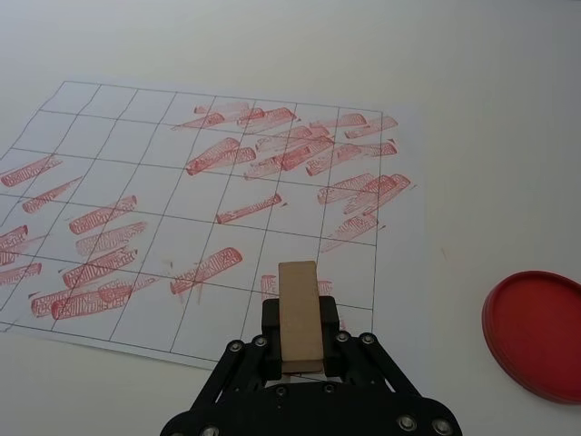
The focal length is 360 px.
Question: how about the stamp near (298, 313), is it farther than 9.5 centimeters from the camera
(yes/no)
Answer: Yes.

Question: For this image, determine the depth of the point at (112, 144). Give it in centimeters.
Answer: About 25.7 centimeters.

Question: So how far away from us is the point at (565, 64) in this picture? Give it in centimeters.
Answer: About 29.8 centimeters.

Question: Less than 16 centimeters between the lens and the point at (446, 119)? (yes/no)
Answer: No.

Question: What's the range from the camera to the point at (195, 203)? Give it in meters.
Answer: About 0.230 meters.

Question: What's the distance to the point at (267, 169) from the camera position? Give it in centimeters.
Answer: About 24.5 centimeters.

